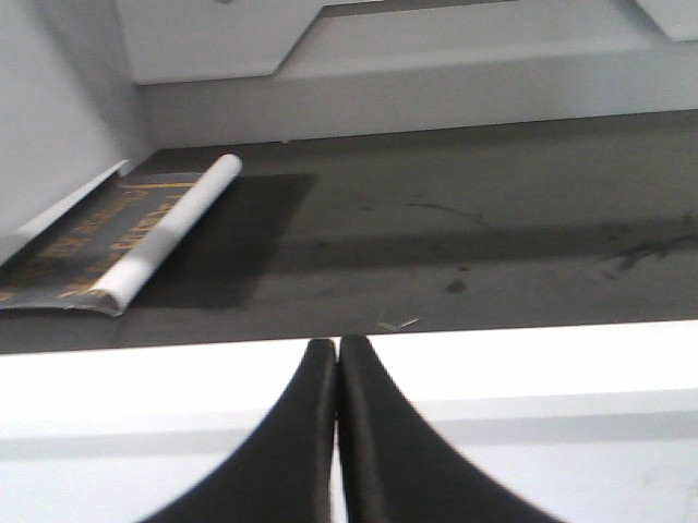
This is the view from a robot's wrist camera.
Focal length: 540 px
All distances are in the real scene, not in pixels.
<question>how far is it the point at (434, 52) to the point at (620, 67)
Tell me briefly.</question>
<answer>It's about 13.3 inches.</answer>
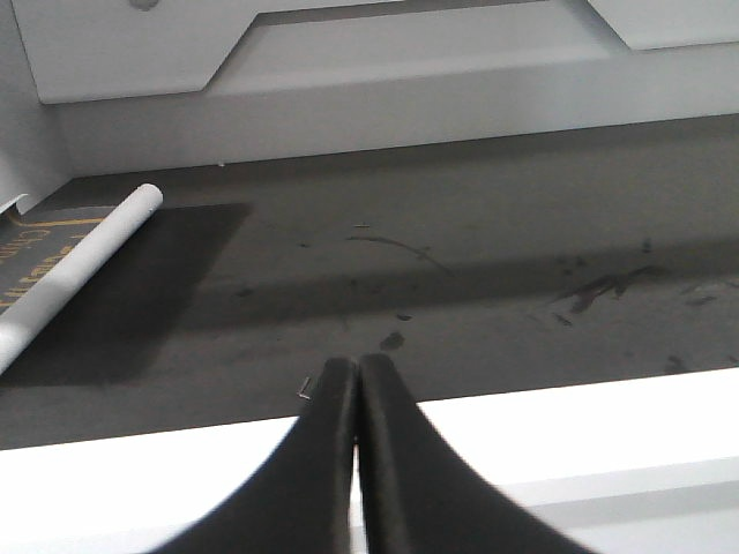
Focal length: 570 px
<question>how far is it the point at (95, 496) to the point at (266, 152)
Tell me briefly.</question>
<answer>It's about 29.8 inches.</answer>
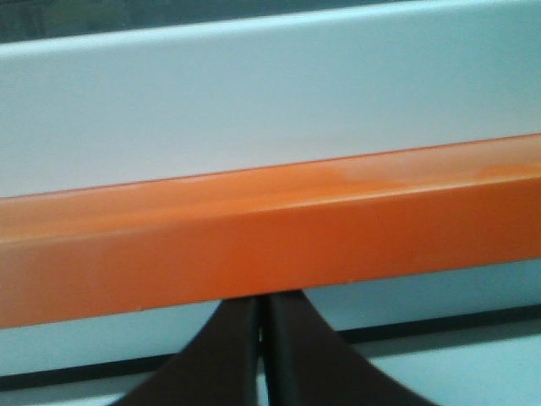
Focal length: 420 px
<question>how far is it the point at (534, 33) to the point at (265, 110)
Tell me briefly.</question>
<answer>It's about 3.0 inches.</answer>
